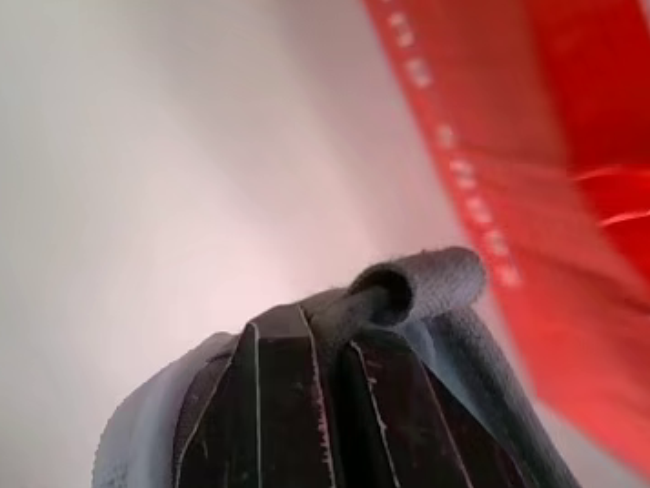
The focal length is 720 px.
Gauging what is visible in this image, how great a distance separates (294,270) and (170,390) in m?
0.071

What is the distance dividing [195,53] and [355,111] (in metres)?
0.038

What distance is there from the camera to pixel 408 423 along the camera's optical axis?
7.0cm

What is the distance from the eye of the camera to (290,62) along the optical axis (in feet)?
0.529

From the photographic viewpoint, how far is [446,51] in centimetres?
14.4

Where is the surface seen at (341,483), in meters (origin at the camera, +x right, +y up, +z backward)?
(0.001, -0.021, -0.061)

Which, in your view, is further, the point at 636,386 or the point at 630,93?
the point at 636,386

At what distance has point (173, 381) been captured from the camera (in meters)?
0.106

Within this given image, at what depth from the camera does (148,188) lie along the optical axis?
157 mm

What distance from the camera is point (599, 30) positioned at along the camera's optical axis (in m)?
0.104

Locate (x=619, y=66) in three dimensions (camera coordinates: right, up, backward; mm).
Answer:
(40, 24, -104)

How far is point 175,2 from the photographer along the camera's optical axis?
152mm

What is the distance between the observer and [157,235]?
15.9 cm

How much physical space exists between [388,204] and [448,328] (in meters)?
0.065

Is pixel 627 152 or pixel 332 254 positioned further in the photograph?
pixel 332 254

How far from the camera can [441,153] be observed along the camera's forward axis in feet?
0.560

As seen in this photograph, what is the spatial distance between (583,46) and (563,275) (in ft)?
0.168

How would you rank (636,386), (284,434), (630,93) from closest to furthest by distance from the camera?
(284,434)
(630,93)
(636,386)

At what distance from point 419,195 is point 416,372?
0.328 ft

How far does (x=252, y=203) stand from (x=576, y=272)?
0.070 m

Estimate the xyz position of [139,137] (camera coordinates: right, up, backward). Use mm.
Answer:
(-40, 23, -155)

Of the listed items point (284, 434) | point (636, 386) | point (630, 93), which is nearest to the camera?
point (284, 434)

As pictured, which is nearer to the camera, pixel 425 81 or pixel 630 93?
pixel 630 93
